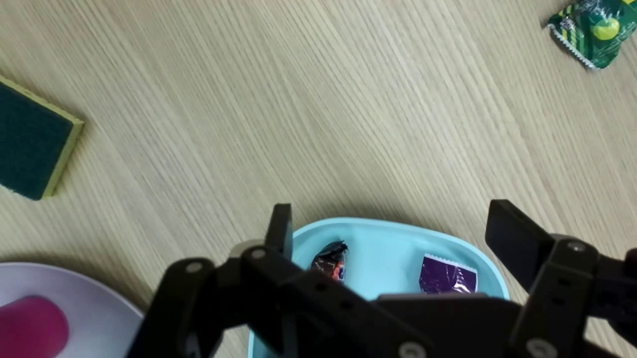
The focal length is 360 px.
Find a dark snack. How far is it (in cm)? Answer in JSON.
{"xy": [331, 261], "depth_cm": 27.9}
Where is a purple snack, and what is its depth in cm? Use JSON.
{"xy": [448, 274], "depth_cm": 27.4}
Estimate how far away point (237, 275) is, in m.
0.114
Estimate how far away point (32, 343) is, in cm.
27.5
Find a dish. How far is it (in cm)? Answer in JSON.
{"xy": [385, 249], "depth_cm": 28.8}
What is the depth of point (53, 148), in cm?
27.1
